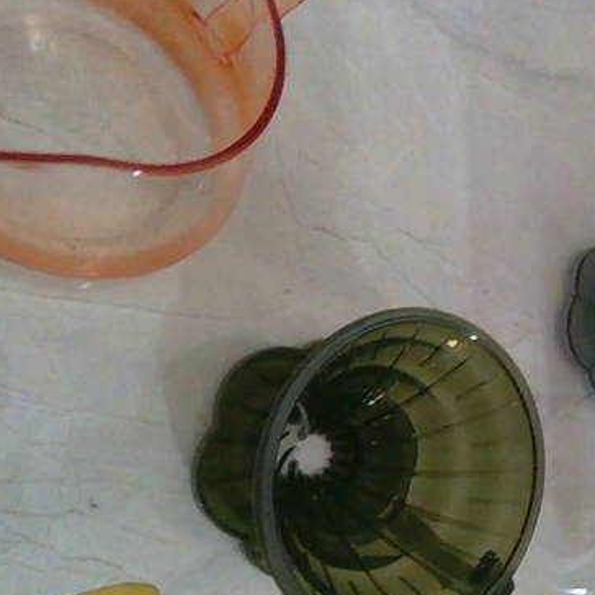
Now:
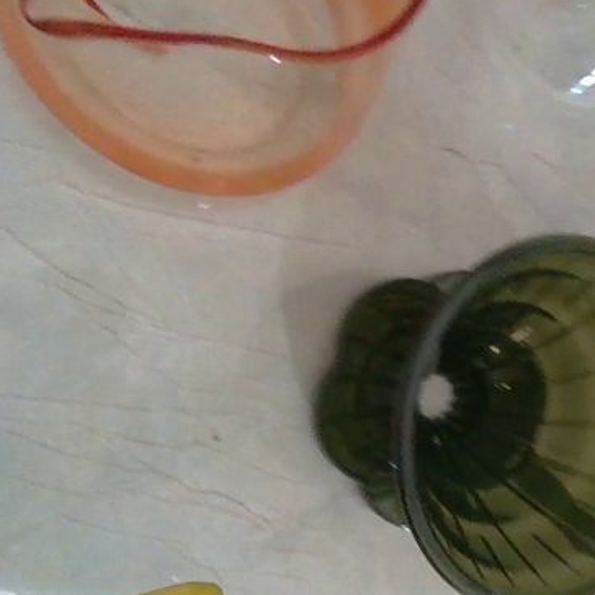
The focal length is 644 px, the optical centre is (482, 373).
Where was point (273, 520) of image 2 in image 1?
[153, 582]
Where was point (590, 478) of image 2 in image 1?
[454, 522]
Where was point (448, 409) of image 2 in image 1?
[326, 466]
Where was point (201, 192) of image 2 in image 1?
[77, 274]
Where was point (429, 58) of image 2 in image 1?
[298, 148]
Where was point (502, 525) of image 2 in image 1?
[371, 570]
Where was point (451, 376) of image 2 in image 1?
[328, 435]
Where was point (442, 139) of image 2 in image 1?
[313, 220]
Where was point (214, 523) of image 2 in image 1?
[92, 589]
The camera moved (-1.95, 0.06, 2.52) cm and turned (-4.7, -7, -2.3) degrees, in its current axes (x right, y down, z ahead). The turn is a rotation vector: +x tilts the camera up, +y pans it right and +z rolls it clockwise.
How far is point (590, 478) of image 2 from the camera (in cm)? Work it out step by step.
In image 1: (454, 522)
Lens distortion: small
Without the rotation = (454, 522) rotated by (4.7, 7, 2.3) degrees = (528, 468)
Parallax in x = 528 − 590 = -62 px
Pixels from centre = 528 − 482 = 46 px
Depth = (focal length × move right − pixels from centre × move ahead) ÷ parallax = (644 × (-1.95) − 46 × 2.52) ÷ (-62) = (-1255.8 − 115.92) ÷ (-62) = -1371.72 ÷ (-62) = 22.1 cm
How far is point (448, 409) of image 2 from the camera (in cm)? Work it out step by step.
In image 1: (326, 466)
Lens distortion: small
Without the rotation = (326, 466) rotated by (4.7, 7, 2.3) degrees = (406, 407)
Parallax in x = 406 − 448 = -42 px
Pixels from centre = 406 − 482 = -76 px
Depth = (focal length × move right − pixels from centre × move ahead) ÷ parallax = (644 × (-1.95) − (-76) × 2.52) ÷ (-42) = (-1255.8 − (-191.52)) ÷ (-42) = -1064.28 ÷ (-42) = 25.3 cm
